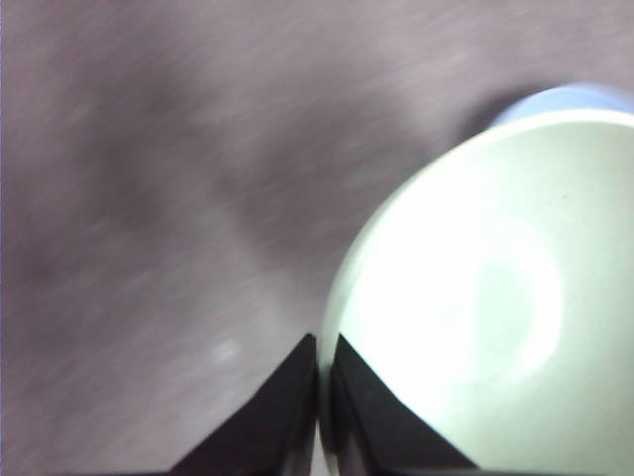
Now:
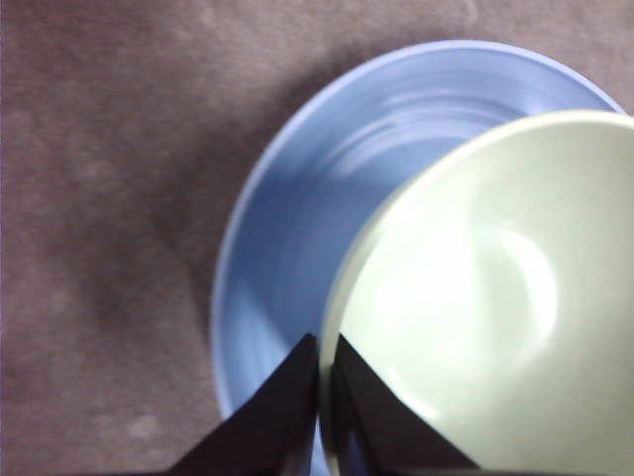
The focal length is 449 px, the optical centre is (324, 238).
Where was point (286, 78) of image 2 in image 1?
[485, 96]
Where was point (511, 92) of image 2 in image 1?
hidden
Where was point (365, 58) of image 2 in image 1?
[524, 94]
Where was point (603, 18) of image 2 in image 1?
out of view
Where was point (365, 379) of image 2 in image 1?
on the gripper
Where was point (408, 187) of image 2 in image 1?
moved
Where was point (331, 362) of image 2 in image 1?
on the gripper
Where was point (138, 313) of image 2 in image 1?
hidden
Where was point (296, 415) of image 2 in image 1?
on the gripper
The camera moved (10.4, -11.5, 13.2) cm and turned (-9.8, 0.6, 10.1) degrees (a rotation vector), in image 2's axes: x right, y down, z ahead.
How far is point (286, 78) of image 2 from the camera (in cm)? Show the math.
Same point in image 1: (485, 96)
Lens distortion: small
Corrected for the turn = (485, 96) rotated by (9.8, -0.6, -10.1) degrees = (456, -22)
Shift in x = 456 - 286 = 170 px
Pixels from centre = 456 - 324 = 132 px
Depth = (focal length * move right - pixels from centre * move ahead) / shift = (449 * 10.4 - 132 * 13.2) / 170 = (4669.6 - 1742.4) / 170 = 2927.2 / 170 = 17.2 cm
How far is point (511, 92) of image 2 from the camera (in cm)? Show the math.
Same point in image 1: hidden, so can't triangulate
Depth ≈ 18.1 cm
